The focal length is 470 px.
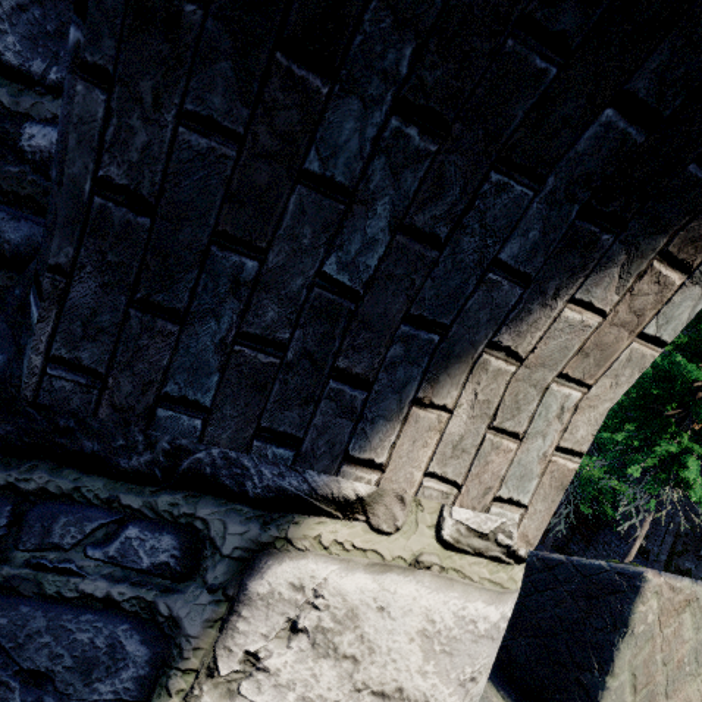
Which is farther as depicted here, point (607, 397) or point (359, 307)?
point (607, 397)

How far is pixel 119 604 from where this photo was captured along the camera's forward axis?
96 cm

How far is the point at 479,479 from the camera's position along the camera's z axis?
116 cm

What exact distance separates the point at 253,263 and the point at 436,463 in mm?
626

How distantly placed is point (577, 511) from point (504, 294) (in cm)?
2549

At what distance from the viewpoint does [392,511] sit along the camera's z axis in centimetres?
112

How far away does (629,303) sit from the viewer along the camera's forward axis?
1.04 metres

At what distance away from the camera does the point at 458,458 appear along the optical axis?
1133 millimetres

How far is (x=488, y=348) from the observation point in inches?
41.8

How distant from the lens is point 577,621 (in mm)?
2471

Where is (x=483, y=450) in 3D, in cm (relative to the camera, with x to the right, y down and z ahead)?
(32, 24, 114)

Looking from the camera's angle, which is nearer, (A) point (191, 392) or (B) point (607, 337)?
(A) point (191, 392)

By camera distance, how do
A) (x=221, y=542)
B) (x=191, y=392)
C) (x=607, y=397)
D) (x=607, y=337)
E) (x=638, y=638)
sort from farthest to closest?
1. (x=638, y=638)
2. (x=607, y=397)
3. (x=607, y=337)
4. (x=221, y=542)
5. (x=191, y=392)

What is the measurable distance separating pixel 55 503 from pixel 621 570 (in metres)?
2.53

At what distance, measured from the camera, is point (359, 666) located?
1.14 m

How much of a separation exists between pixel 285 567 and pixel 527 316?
78 centimetres

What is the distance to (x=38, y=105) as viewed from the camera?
0.87 m

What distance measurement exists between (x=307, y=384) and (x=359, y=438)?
0.18m

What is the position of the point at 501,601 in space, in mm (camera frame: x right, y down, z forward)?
(395, 660, 1245)

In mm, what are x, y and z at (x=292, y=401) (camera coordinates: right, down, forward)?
(-124, 108, 996)

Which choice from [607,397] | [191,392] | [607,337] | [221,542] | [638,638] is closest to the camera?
[191,392]

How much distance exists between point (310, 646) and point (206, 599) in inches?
11.1

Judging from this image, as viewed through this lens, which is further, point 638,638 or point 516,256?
point 638,638
